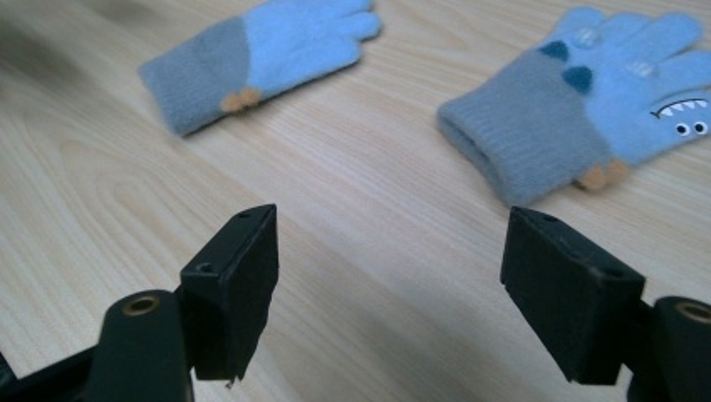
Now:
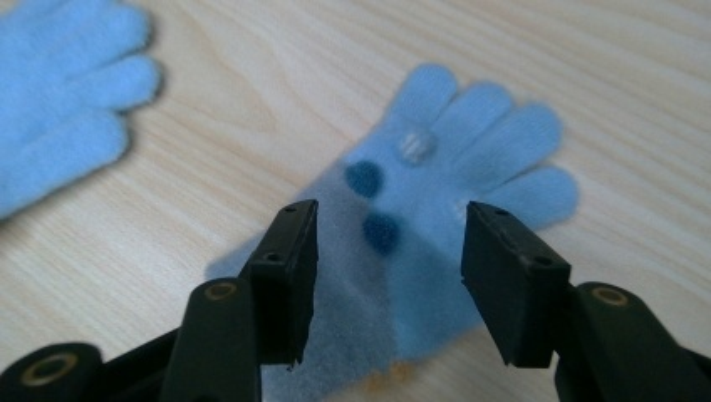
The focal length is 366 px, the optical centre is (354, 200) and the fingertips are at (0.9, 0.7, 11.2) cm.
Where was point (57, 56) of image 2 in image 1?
[314, 11]
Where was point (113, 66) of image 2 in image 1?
[350, 17]
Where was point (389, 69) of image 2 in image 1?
[545, 16]
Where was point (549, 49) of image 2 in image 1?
out of view
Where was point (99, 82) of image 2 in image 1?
[342, 24]
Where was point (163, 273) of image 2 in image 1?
[388, 131]
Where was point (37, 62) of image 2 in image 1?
[301, 14]
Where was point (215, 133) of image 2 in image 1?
[422, 53]
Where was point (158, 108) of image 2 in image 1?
[377, 42]
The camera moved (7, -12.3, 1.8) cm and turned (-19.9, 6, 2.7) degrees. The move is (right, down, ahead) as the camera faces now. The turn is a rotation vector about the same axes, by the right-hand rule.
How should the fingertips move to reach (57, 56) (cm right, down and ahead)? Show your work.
In image 1: (314, 11)
Lens distortion: small
Without the rotation = (314, 11) rotated by (19.9, -6, -2.7) degrees = (240, -199)
Disparity in y = -199 − 56 = -255 px
Pixels from centre = -199 − 200 = -399 px
Depth = (focal length × move down − pixels from centre × move ahead) / disparity = (366 × (-12.3) − (-399) × 1.8) / (-255) = (-4501.8 − (-718.2)) / (-255) = -3783.6 / (-255) = 14.8 cm
Right of the camera = (x − centre x) × depth / focal length = (57 − 354) × 14.8 / 366 = -12.0 cm
Down from the camera = (y − centre y) × depth / focal length = (56 − 200) × 14.8 / 366 = -5.8 cm
From the fingertips = (right, down, depth) − fingertips = (-12.0, -5.8, 14.8) − (0.9, 0.7, 11.2) = (-12.9, -6.5, 3.6) cm
Between the fingers? no
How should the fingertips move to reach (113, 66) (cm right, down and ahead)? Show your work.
In image 1: (350, 17)
Lens distortion: small
Without the rotation = (350, 17) rotated by (19.9, -6, -2.7) degrees = (289, -187)
Disparity in y = -187 − 66 = -253 px
Pixels from centre = -187 − 200 = -387 px
Depth = (focal length × move down − pixels from centre × move ahead) / disparity = (366 × (-12.3) − (-387) × 1.8) / (-253) = (-4501.8 − (-696.6)) / (-253) = -3805.2 / (-253) = 15.0 cm
Right of the camera ≈ -10.0 cm
Down from the camera ≈ -5.6 cm
From the fingertips = (right, down, depth) − fingertips = (-10.0, -5.6, 15.0) − (0.9, 0.7, 11.2) = (-10.9, -6.3, 3.8) cm
Between the fingers? no
